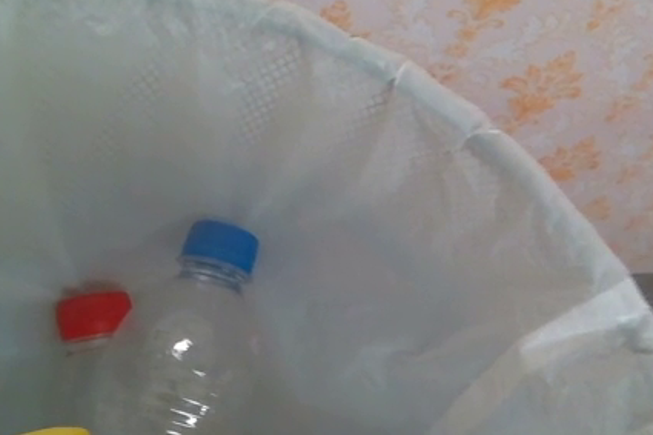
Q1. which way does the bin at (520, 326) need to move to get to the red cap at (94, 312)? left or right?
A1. left

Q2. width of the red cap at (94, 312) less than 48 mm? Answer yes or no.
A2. yes

